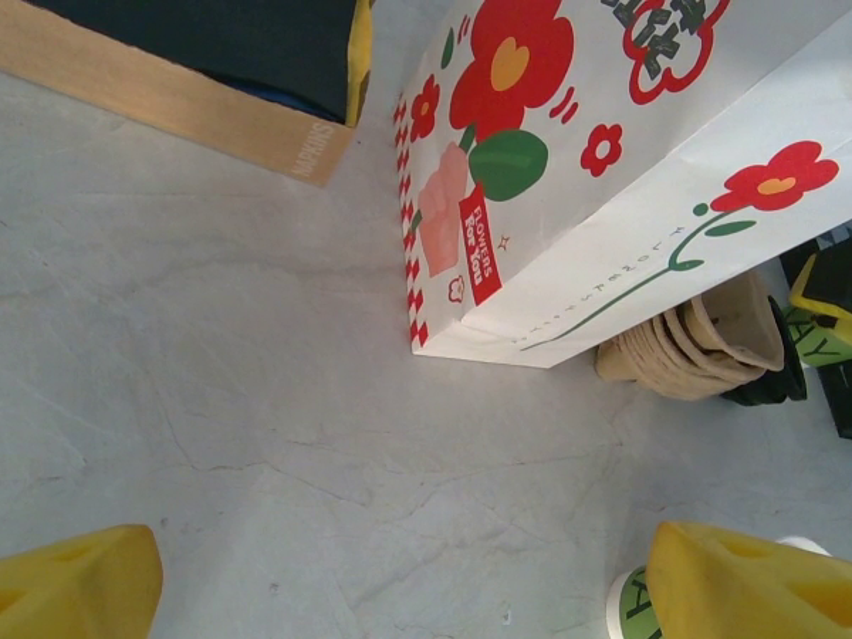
> Is the claim 'the lidless green cup at (631,625) is not on the left side of the photo' correct?
yes
> After mirroring the image left-to-right, on which side of the gripper, left or right, would the lidless green cup at (631,625) sit?
left
> From which side should air be blown at the tall white paper bag at (591,171) to move it toward the photo's middle, right or left?
right
